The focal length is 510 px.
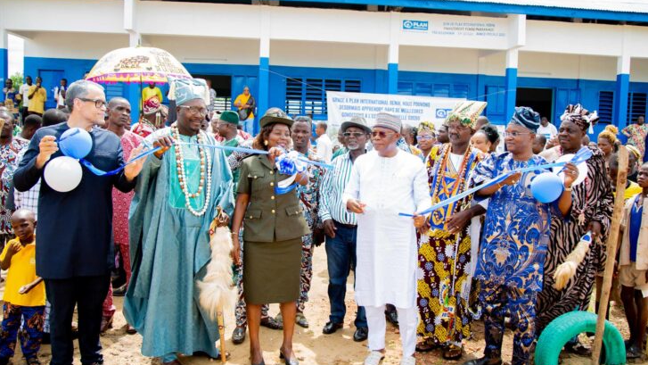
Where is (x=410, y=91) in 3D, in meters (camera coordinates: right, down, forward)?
(2.77, -2.92, 16.33)

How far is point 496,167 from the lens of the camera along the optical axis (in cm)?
389

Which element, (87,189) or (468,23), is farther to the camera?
(468,23)

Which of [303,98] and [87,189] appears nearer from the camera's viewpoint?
[87,189]

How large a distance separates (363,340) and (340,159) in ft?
5.57

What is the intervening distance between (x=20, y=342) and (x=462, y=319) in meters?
3.54

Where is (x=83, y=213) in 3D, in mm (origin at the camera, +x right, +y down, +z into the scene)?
(-1609, 208, 3363)

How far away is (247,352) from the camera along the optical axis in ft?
14.1

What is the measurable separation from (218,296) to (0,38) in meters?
13.7

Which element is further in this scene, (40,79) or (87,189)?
(40,79)

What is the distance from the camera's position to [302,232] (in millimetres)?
4001

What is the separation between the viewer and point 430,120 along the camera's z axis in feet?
39.1

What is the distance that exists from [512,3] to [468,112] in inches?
466

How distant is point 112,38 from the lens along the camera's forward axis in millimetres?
14959

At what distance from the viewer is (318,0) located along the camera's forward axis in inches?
548

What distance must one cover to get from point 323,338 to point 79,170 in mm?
2678

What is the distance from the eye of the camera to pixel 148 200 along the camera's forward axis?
3840 mm

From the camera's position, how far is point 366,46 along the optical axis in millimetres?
15974

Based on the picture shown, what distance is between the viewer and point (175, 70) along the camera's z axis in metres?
6.90

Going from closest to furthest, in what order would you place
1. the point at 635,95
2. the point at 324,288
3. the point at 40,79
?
the point at 324,288
the point at 40,79
the point at 635,95

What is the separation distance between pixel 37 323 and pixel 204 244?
1.45m

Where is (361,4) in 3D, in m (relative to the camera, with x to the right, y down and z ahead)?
(1.07, -5.09, 14.48)

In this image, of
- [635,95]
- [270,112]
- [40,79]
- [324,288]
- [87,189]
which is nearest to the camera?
[87,189]
